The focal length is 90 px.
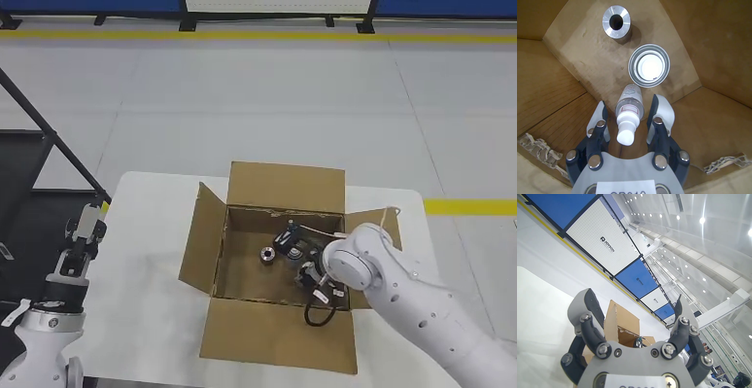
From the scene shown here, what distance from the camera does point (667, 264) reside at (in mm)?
6531

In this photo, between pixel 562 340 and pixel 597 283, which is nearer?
pixel 562 340

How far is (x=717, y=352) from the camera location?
5225 mm

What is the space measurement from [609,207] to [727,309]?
21.850ft

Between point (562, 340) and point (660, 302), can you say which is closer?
point (562, 340)

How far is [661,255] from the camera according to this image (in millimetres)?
6561

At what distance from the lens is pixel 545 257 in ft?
3.933

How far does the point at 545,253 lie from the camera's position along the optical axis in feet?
4.061

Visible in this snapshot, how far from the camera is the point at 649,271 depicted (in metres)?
2.893

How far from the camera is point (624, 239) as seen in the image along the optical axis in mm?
2148

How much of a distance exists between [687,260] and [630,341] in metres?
6.489

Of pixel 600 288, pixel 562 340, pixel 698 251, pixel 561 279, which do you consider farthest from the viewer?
pixel 698 251

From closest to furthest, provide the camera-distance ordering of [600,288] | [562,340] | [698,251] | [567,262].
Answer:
1. [562,340]
2. [567,262]
3. [600,288]
4. [698,251]

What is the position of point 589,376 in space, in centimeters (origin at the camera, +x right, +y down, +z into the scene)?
(-2.9, 5.2, 5.0)

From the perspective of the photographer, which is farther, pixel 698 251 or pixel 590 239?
pixel 698 251

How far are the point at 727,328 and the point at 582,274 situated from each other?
8.696 metres

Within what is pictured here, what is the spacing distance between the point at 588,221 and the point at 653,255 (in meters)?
5.381

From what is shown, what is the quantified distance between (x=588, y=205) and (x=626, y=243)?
1.048m

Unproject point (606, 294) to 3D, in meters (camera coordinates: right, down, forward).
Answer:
(-0.690, 0.081, 2.021)

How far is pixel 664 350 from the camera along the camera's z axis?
0.057m

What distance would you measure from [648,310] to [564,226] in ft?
13.003

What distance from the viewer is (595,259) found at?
2.312 m

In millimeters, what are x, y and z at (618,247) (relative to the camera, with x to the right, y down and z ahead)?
(-464, -1125, 2239)
